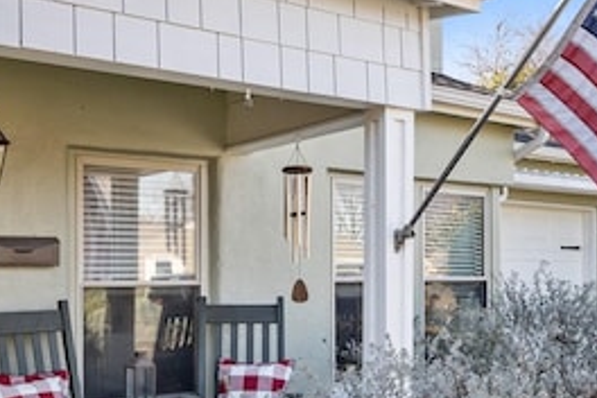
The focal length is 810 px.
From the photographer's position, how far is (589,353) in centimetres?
529

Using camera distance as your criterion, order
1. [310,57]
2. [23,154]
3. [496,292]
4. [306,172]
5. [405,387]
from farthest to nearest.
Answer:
[496,292], [306,172], [23,154], [310,57], [405,387]

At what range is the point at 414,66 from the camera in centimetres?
402

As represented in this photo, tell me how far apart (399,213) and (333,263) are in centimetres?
225

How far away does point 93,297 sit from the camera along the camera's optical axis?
193 inches

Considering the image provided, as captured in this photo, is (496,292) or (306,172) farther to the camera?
(496,292)

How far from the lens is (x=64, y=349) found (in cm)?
457

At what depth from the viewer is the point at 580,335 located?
5.29 meters

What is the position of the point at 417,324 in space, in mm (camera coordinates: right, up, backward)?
(934, -990, -6315)

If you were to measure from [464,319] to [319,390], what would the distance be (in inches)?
126

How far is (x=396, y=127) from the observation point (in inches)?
155

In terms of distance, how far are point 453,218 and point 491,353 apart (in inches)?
73.1

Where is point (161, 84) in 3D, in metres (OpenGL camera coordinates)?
(-0.85, 0.70, -5.15)

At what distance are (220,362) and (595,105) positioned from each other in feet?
9.38

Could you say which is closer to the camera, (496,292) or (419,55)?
(419,55)

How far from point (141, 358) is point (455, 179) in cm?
322

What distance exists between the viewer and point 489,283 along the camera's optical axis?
716 centimetres

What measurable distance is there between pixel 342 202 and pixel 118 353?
2.15 meters

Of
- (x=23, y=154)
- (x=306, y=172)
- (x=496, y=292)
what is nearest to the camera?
(x=23, y=154)

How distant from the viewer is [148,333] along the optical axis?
5101mm

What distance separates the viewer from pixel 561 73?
332 cm

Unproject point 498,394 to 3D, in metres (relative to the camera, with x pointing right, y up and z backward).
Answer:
(0.81, -0.80, -3.24)
